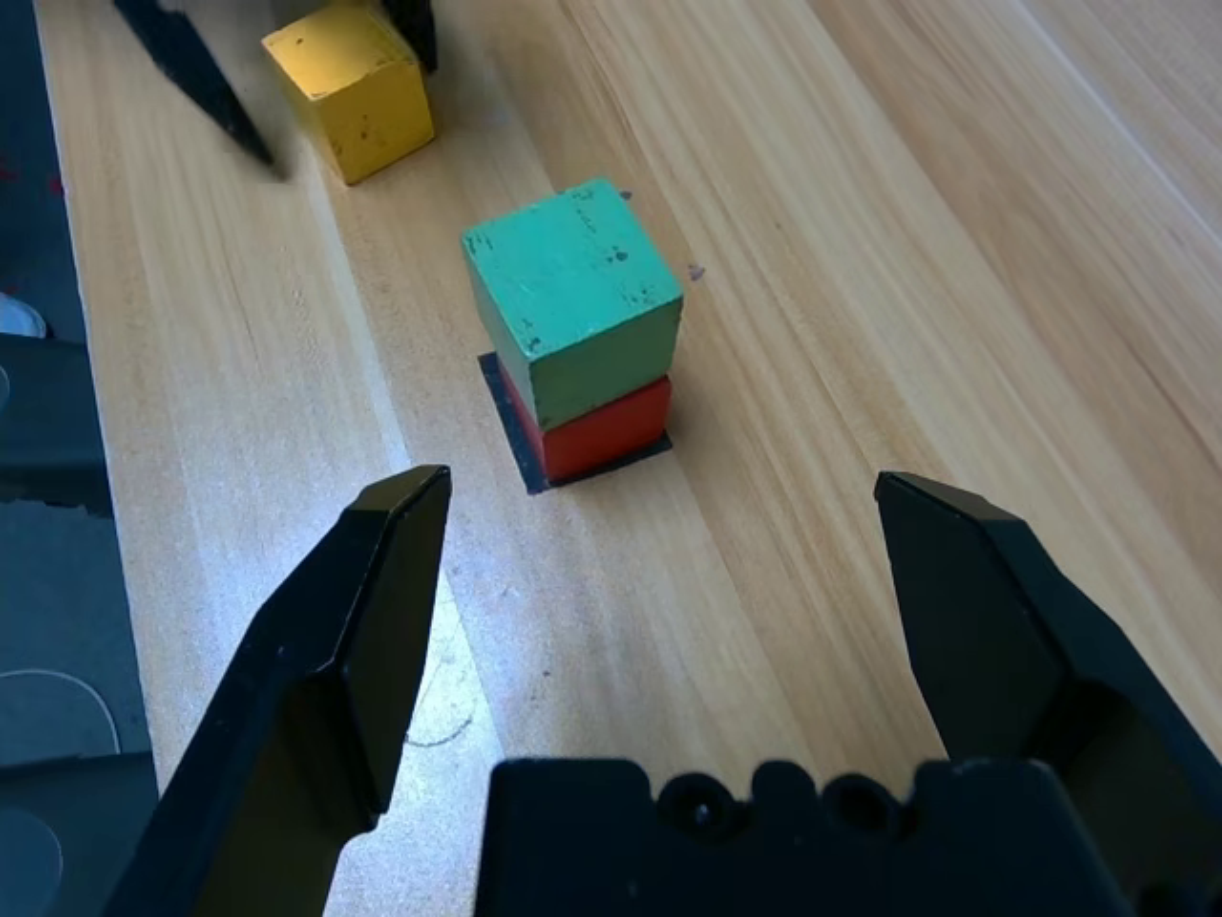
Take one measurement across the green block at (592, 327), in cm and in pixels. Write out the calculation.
Real span ≈ 5.4 cm
Endpoints: (534, 205), (624, 395)
Span in pixels = sqrt((624 - 534)^2 + (395 - 205)^2) = 210 px
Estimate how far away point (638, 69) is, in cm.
31.7
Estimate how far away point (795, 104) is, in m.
0.311
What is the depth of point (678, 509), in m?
0.240
